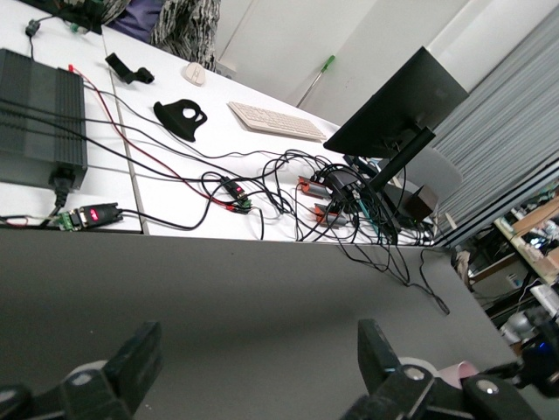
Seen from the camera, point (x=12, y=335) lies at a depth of 36.3 cm.
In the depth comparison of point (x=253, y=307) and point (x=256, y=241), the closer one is point (x=253, y=307).
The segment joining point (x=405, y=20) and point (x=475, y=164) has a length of 106.2 cm.
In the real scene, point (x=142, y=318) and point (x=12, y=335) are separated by 14.0 cm, point to point.
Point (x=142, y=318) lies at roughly 45.9 cm from the camera.
